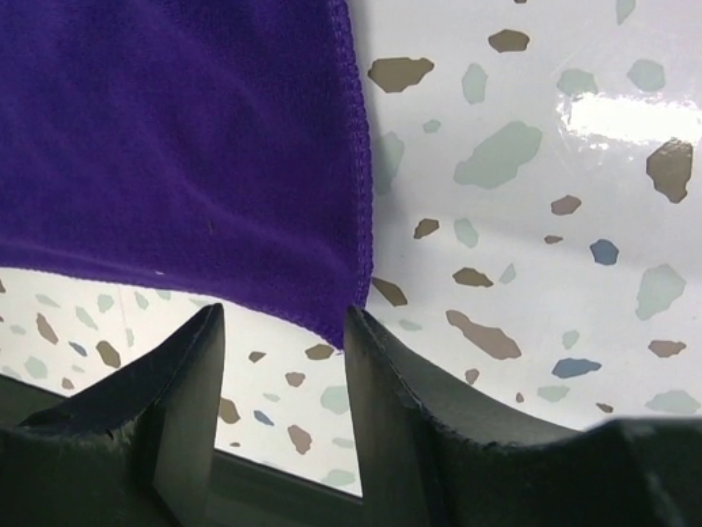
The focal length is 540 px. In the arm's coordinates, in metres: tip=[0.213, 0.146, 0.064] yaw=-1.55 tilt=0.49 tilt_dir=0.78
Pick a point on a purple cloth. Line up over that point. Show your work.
Purple cloth: at (97, 99)
Spot straight below the gripper: (332, 238)
Gap right in the picture: about -0.092 m
Gap up in the picture: about 0.041 m
Picture right, in the arm's axes = (cos(yaw), sin(yaw)) = (cos(-1.55), sin(-1.55)) = (0.021, -1.000)
Picture up, in the arm's axes = (-sin(yaw), cos(yaw)) = (1.000, 0.021)
Move = gap right * picture right + gap up * picture up = -0.092 * (0.021, -1.000) + 0.041 * (1.000, 0.021) = (0.039, 0.093) m
Goal = tip + move = (0.213, 0.146) + (0.039, 0.093) = (0.252, 0.239) m
Distance to move = sqrt(0.039^2 + 0.093^2) = 0.101 m
Already lined up (within 0.02 m)? 0.101 >= 0.02, so no
